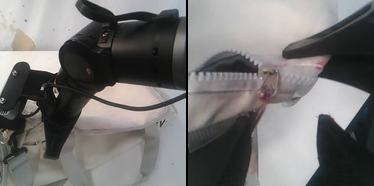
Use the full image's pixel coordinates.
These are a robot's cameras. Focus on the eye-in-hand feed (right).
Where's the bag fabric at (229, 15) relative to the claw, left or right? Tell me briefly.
Easy: left.

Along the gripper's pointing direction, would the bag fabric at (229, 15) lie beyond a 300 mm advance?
no

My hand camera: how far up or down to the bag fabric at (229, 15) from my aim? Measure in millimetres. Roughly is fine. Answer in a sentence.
Offset is 43 mm up.

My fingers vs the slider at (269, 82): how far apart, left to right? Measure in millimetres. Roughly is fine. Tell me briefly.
From here, 9 mm to the left.

